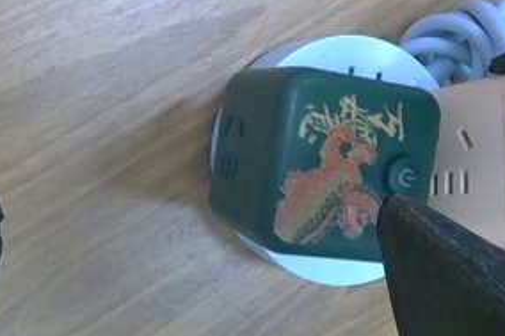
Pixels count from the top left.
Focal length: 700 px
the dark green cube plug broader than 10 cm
no
